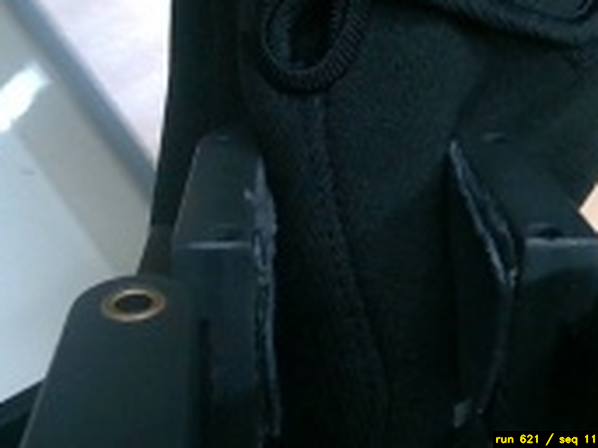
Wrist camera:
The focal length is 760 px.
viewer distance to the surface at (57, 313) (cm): 25.2
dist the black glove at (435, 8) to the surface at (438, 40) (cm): 0.4
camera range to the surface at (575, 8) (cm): 10.7
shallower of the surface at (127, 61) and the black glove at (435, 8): black glove at (435, 8)
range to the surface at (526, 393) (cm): 8.6
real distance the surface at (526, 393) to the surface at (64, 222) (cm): 20.4
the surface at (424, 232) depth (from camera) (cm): 9.9
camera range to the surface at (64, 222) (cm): 25.9
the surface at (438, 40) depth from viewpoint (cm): 9.8
